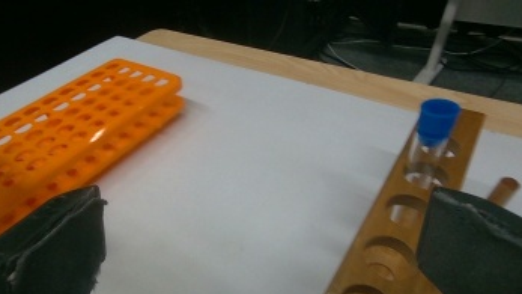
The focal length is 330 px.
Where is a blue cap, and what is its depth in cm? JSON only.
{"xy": [441, 110], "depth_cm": 15.0}
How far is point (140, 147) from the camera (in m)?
0.364
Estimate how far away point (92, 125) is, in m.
0.325
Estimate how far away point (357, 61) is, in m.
1.686
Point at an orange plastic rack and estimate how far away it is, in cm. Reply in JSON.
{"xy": [47, 148], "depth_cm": 30.2}
